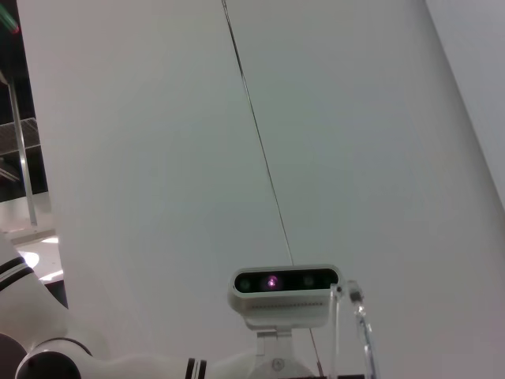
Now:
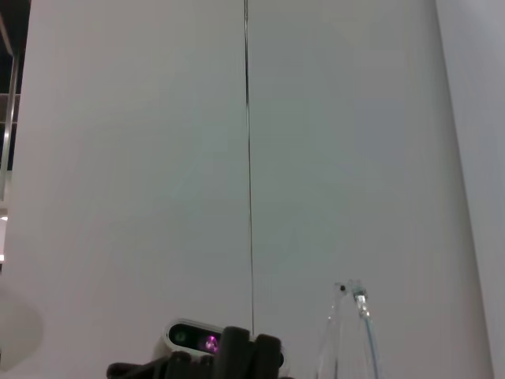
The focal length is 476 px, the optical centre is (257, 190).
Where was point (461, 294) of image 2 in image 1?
[490, 213]
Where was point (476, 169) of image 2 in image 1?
[480, 93]
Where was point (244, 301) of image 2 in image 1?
[290, 264]
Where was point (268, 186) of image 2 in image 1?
[288, 155]
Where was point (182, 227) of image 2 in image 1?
[219, 210]
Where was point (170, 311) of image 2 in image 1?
[227, 287]
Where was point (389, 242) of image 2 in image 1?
[412, 181]
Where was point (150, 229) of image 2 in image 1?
[191, 219]
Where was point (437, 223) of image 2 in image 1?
[454, 153]
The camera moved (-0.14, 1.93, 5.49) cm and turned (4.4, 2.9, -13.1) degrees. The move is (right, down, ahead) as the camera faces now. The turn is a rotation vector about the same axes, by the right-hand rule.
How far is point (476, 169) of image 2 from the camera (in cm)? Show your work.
In image 1: (480, 93)
Lens distortion: small
Without the rotation = (480, 93) rotated by (-4.4, -2.9, 13.1) degrees = (461, 180)
Disparity in x = 461 - 476 = -15 px
Pixels from centre = 461 - 257 = 204 px
Depth = (focal length · move right - pixels from centre · move ahead) / disparity = (476 · (-0.14) - 204 · 5.49) / (-15) = (-66.64 - 1119.96) / (-15) = -1186.6 / (-15) = 79.1 cm
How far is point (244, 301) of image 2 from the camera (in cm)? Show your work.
In image 1: (290, 264)
Lens distortion: small
Without the rotation = (290, 264) rotated by (-4.4, -2.9, 13.1) degrees = (244, 304)
Disparity in y = 304 - 301 = 3 px, too small to triangulate
Depth ≈ 78.9 cm
